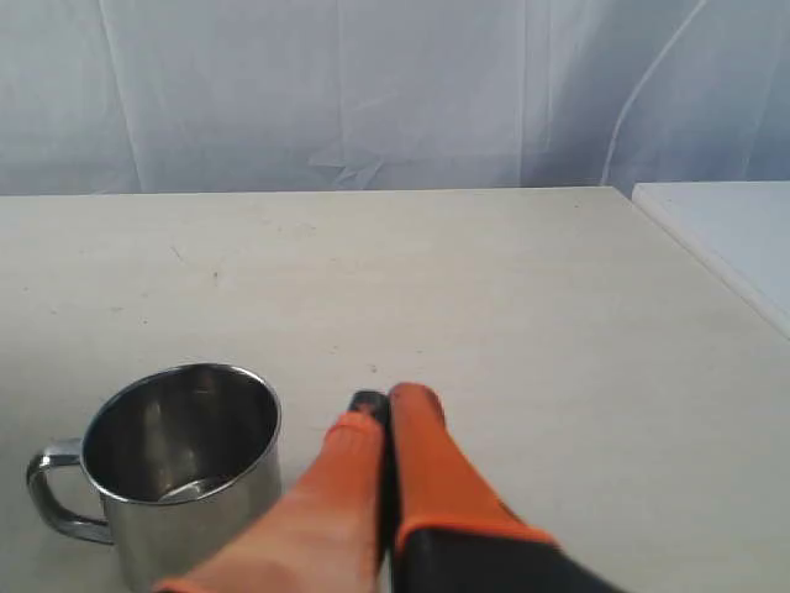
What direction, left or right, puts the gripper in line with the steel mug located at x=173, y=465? I'm going with left.
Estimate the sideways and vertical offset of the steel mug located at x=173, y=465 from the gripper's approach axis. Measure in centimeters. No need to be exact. Shift 11 cm to the left and 14 cm down.
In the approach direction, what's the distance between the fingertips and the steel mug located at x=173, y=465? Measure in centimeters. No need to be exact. About 17 cm, forward only.
